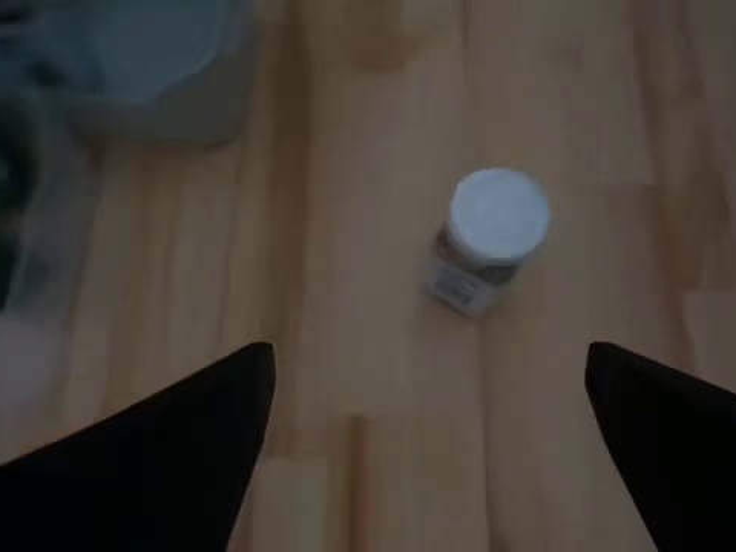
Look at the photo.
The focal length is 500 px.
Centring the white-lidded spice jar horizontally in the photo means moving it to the left.
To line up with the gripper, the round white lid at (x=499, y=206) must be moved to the left in this image.
